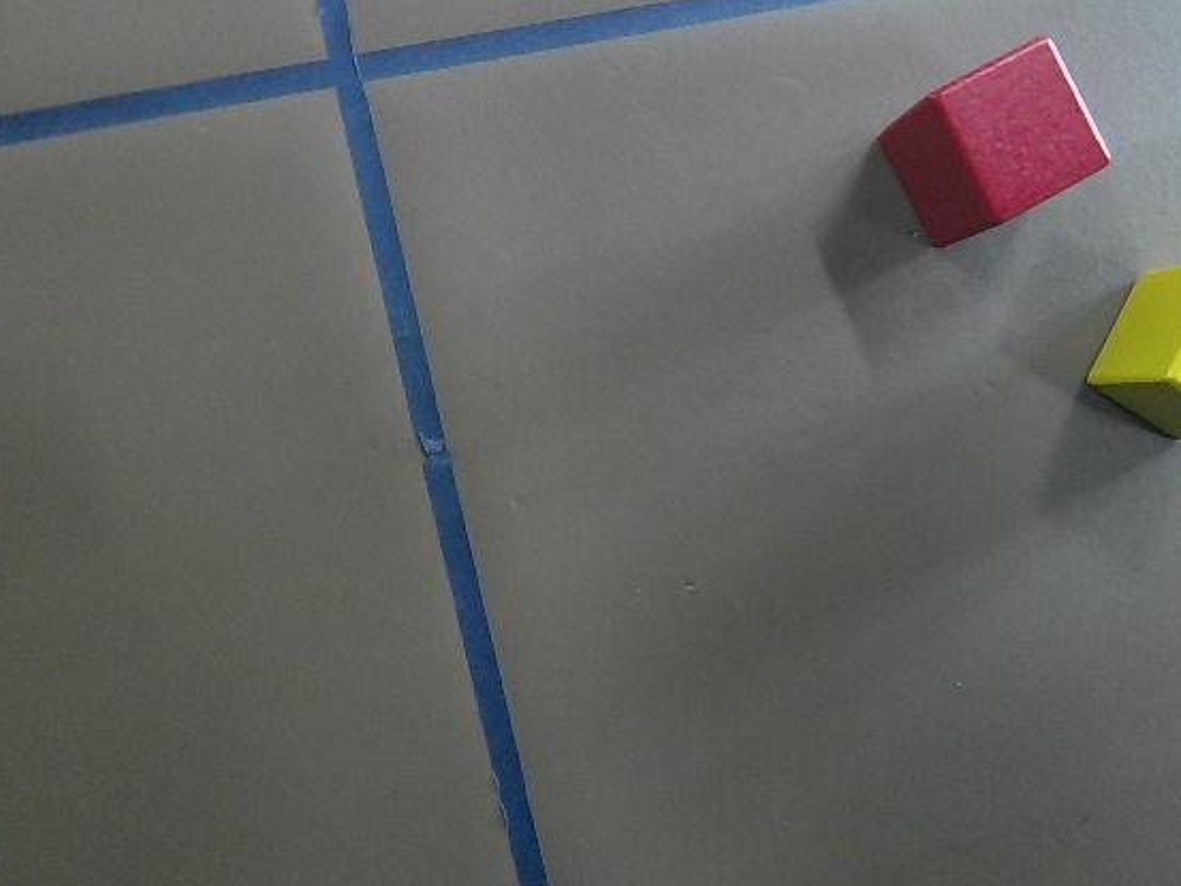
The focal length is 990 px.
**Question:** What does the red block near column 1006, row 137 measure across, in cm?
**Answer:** 6.5cm

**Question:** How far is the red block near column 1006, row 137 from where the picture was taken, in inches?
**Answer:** 12.8in

